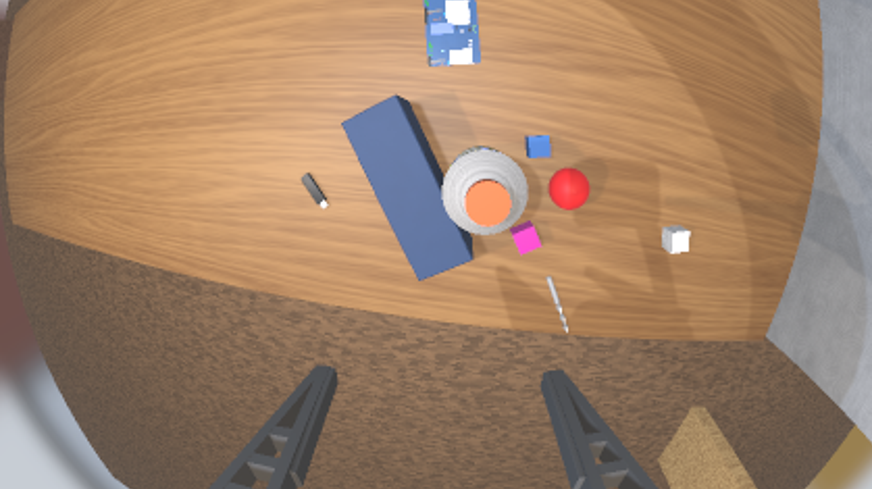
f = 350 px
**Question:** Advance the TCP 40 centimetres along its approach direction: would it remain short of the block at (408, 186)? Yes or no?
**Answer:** no

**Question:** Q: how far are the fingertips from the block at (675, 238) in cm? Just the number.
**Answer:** 35.5

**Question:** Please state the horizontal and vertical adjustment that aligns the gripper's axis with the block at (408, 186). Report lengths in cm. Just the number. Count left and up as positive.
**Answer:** (2.9, 1.8)

